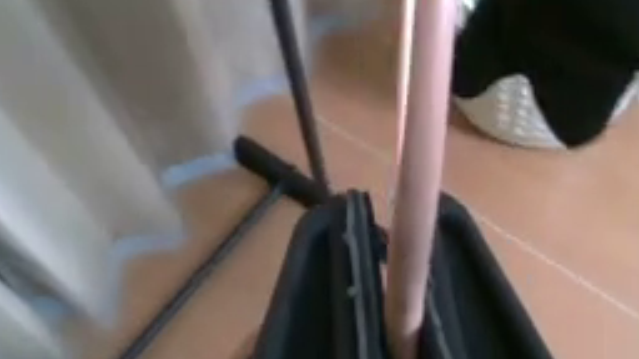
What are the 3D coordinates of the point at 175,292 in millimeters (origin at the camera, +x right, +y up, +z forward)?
(-231, -185, 1297)

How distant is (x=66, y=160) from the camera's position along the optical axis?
109.5cm

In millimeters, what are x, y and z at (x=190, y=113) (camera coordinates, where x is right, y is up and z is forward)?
(-200, 101, 1282)

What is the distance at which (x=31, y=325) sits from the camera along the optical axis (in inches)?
46.35

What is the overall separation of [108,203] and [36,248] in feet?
0.541

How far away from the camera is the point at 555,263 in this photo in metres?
1.242

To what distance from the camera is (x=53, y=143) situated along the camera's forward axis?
41.54 inches

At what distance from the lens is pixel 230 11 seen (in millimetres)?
1242

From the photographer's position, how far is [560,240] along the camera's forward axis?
1.262 metres

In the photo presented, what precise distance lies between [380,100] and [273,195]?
0.258 m

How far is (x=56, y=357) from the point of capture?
1245 millimetres

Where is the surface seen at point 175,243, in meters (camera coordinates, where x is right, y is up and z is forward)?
(-0.239, -0.108, 1.351)

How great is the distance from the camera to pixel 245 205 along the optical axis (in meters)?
1.368

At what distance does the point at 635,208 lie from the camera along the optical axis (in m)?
1.271
